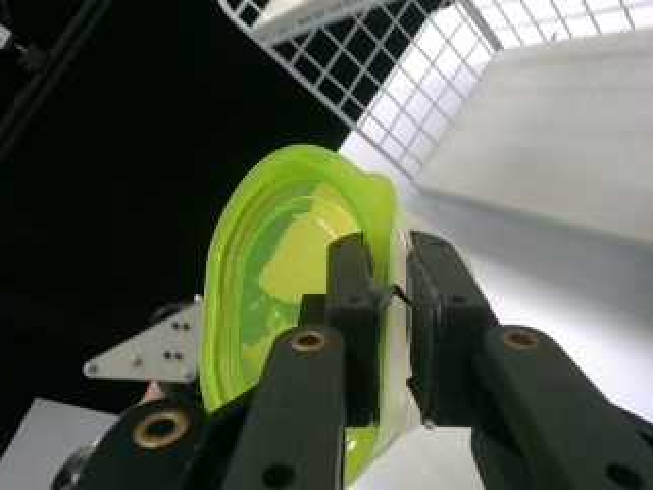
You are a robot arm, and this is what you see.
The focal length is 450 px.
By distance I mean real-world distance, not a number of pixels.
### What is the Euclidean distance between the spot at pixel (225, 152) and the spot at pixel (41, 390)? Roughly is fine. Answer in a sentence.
distance from the spot at pixel (225, 152) to the spot at pixel (41, 390) is roughly 78 centimeters

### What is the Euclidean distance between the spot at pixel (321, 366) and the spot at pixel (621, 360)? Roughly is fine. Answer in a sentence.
distance from the spot at pixel (321, 366) to the spot at pixel (621, 360) is roughly 22 centimeters

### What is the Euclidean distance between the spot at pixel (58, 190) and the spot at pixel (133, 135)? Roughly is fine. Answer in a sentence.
distance from the spot at pixel (58, 190) to the spot at pixel (133, 135) is roughly 21 centimeters

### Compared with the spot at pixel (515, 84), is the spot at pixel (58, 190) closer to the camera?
No.

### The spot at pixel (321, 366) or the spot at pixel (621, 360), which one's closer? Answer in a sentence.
Of the spot at pixel (621, 360) and the spot at pixel (321, 366), the shallower in depth is the spot at pixel (321, 366).

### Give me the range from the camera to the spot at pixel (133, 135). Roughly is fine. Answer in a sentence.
The depth at the spot at pixel (133, 135) is 108 centimeters.

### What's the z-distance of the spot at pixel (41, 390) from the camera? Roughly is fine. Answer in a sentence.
The camera sees the spot at pixel (41, 390) at a depth of 118 centimeters.

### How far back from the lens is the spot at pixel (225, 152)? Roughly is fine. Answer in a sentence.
The spot at pixel (225, 152) is at a depth of 117 centimeters.

